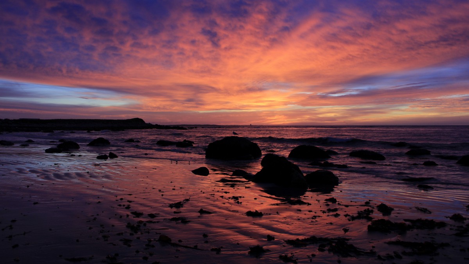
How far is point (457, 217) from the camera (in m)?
6.211
